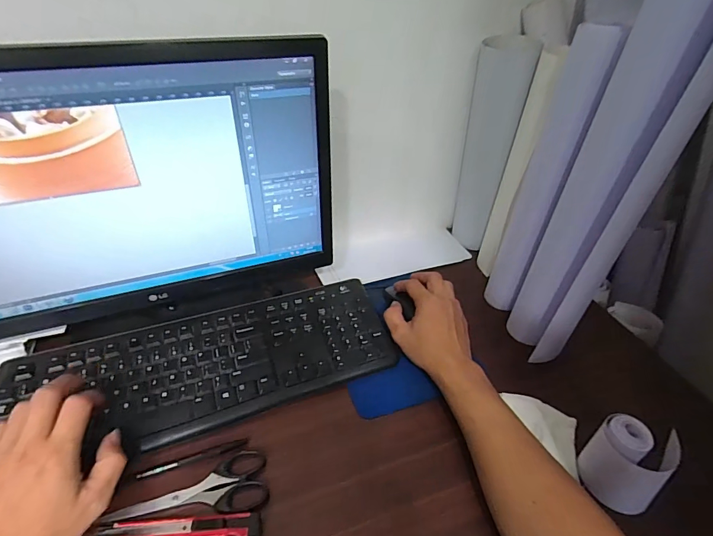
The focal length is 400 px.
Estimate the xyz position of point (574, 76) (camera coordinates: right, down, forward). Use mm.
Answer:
(228, -200, 416)

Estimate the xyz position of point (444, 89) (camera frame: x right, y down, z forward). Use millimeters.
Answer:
(130, -263, 586)

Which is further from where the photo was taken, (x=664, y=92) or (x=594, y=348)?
(x=594, y=348)

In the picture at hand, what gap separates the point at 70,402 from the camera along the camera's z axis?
1.107 ft

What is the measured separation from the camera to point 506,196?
0.583 metres

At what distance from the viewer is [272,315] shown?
0.530 metres

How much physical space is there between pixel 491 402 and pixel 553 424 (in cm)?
8.3

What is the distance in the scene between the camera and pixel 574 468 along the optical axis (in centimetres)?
42.2

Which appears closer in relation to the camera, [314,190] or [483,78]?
[314,190]

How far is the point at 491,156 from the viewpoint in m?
0.598

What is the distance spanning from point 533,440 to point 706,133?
1.915 feet

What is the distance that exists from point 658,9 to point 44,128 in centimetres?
51.4

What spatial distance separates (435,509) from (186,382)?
0.300 metres

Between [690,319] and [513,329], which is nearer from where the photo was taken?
[513,329]

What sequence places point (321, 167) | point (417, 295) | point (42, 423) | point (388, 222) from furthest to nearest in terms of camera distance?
point (388, 222) > point (417, 295) > point (321, 167) > point (42, 423)

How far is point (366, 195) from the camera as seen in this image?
2.153 ft

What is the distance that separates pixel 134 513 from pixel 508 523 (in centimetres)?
34.3

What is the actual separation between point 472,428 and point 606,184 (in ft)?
0.920

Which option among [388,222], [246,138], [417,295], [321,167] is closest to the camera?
[246,138]

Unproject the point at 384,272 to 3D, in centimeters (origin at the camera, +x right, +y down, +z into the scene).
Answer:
(4.8, 0.8, 69.1)

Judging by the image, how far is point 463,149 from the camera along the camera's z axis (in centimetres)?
62.0

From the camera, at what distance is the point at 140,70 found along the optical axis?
13.60 inches

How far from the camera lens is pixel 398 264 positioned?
69.4 centimetres
